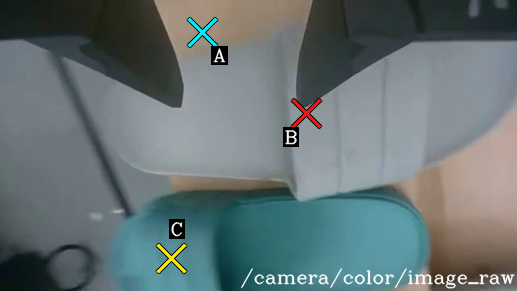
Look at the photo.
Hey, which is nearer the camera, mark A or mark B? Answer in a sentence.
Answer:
Between mark A and mark B, the one closer to the camera is mark B.
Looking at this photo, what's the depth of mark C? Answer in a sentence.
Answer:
Mark C appears at a camera distance of 18.7 cm.
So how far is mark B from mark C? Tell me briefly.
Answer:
Straight-line distance, mark B to mark C: 14.1 cm.
